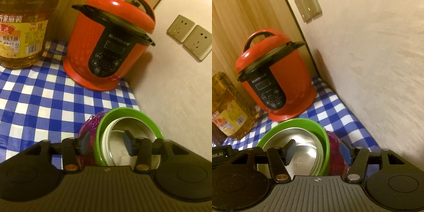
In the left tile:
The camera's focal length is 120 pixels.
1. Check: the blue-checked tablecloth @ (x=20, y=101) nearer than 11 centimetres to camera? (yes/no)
No.
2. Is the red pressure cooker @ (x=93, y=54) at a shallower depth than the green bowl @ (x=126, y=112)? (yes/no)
No.
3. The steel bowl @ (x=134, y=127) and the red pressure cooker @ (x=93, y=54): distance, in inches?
7.1 inches.
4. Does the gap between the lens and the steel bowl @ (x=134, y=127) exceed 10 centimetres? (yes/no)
Yes.
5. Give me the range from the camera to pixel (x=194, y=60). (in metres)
0.243 metres.
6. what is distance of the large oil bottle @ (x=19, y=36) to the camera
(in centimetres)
18.7 centimetres.
